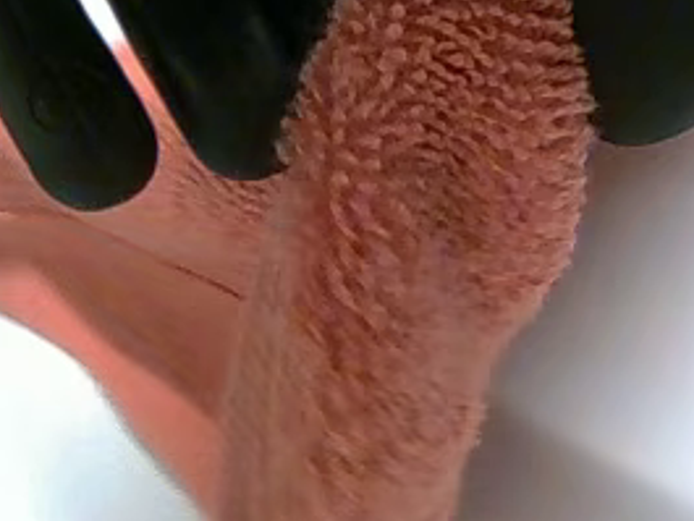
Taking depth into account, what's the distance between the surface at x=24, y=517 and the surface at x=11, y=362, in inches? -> 2.4 inches.
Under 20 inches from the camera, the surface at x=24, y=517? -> Yep.
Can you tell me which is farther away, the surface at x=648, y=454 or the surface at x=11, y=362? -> The surface at x=11, y=362.
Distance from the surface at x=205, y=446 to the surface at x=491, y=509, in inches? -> 2.9 inches.
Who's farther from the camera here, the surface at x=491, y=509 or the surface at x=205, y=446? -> The surface at x=205, y=446.
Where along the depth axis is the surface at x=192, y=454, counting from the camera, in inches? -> 9.3 inches.
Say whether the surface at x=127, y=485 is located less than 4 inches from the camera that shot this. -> Nope.
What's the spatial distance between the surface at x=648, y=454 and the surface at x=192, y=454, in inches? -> 4.0 inches.
